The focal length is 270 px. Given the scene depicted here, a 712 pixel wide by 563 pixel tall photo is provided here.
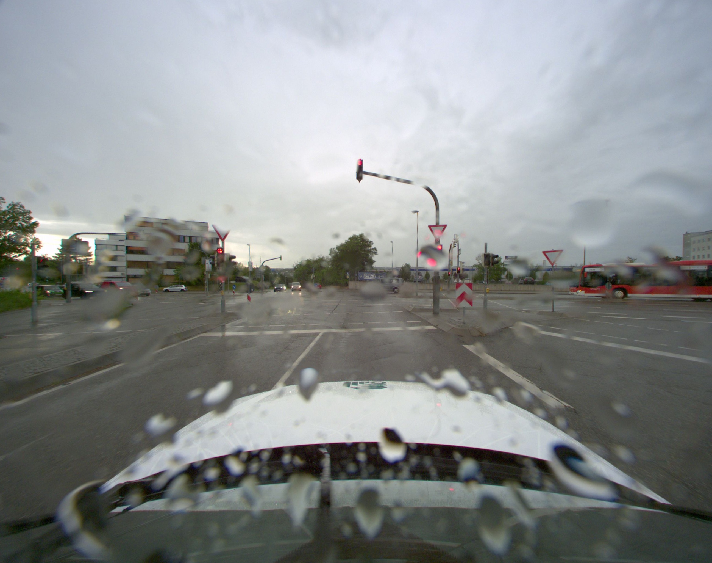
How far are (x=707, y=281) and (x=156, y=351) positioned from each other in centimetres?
3445

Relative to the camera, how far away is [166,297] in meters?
37.7

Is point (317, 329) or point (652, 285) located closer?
point (317, 329)

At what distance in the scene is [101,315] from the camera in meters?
13.7

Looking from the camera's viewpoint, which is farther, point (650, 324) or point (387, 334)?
point (650, 324)

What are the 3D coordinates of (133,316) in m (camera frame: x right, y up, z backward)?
(-11.19, -1.79, -13.12)

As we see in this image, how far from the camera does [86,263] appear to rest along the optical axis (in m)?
23.2

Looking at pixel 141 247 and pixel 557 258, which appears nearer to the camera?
pixel 557 258

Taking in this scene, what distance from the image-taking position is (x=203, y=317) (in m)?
11.8

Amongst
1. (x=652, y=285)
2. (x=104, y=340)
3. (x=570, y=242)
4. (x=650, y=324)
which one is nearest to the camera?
(x=104, y=340)

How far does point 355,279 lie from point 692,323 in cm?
4635

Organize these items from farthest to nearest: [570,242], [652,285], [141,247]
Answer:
1. [141,247]
2. [652,285]
3. [570,242]

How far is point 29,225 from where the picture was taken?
31986 mm

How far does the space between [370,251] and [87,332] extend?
52.6 metres

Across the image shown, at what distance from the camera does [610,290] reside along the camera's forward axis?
69.8 feet

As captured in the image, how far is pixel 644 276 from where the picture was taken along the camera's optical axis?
75.5ft

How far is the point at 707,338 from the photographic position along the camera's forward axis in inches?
307

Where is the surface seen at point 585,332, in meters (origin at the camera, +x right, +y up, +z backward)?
(6.88, -1.58, -8.17)

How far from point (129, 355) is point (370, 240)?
51.5 m

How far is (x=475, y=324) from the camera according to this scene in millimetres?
8020

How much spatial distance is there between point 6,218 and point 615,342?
5222 centimetres

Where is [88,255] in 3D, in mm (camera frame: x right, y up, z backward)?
(-23823, 2137, -23316)

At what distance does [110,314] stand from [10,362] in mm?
11157
